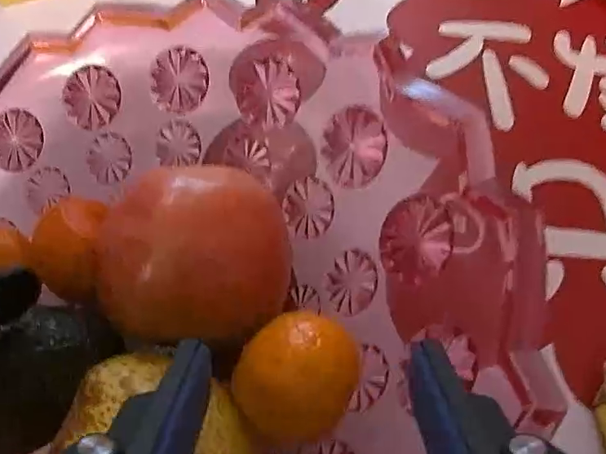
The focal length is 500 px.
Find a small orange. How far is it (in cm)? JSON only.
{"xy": [300, 368], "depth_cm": 13.4}
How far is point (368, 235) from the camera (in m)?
0.173
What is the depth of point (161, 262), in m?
0.145
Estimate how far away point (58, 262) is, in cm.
17.3
